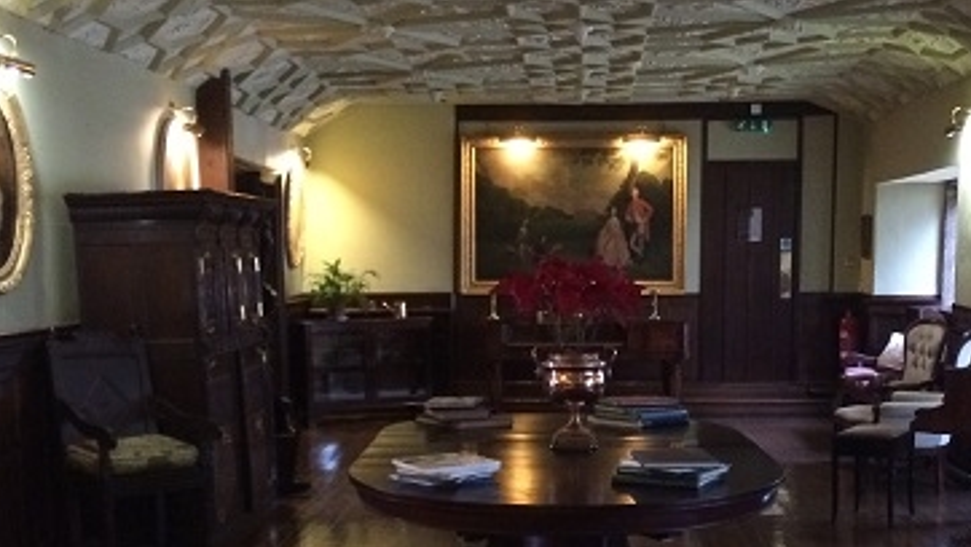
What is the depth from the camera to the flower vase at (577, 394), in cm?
460.2
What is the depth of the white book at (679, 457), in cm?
436.3
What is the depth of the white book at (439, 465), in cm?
413.3
